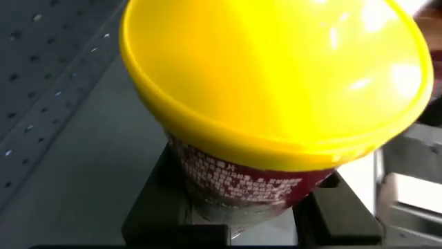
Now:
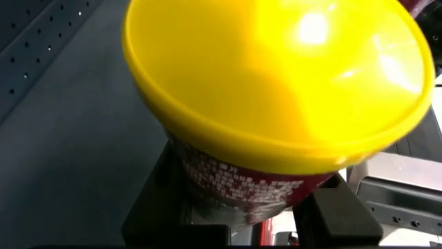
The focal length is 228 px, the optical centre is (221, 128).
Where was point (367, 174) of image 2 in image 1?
[396, 199]
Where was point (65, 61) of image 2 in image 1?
[113, 75]
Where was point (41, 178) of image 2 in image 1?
[95, 189]
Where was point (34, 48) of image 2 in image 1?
[88, 63]
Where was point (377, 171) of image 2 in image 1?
[408, 198]
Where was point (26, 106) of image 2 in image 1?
[79, 118]
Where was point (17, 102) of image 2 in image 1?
[71, 113]
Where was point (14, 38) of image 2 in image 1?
[76, 55]
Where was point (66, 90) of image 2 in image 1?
[114, 103]
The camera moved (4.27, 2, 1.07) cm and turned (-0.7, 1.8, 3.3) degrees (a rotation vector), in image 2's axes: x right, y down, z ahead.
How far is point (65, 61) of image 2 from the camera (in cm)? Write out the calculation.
Same point in image 1: (113, 75)
Lens distortion: small
Corrected for the turn = (113, 75) rotated by (0.7, -1.8, -3.3) degrees = (101, 78)
Parallax in x = 101 - 65 = 36 px
Pixels from centre = 101 - 221 = -120 px
Depth = (focal length × move right - pixels from centre × move ahead) / parallax = (228 × 4.27 - (-120) × 1.07) / 36 = (973.56 - (-128.4)) / 36 = 1101.96 / 36 = 30.6 cm
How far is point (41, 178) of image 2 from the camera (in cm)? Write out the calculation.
Same point in image 1: (95, 189)
Lens distortion: small
Corrected for the turn = (95, 189) rotated by (0.7, -1.8, -3.3) degrees = (90, 195)
Parallax in x = 90 - 41 = 49 px
Pixels from centre = 90 - 221 = -131 px
Depth = (focal length × move right - pixels from centre × move ahead) / parallax = (228 × 4.27 - (-131) × 1.07) / 49 = (973.56 - (-140.17)) / 49 = 1113.73 / 49 = 22.7 cm
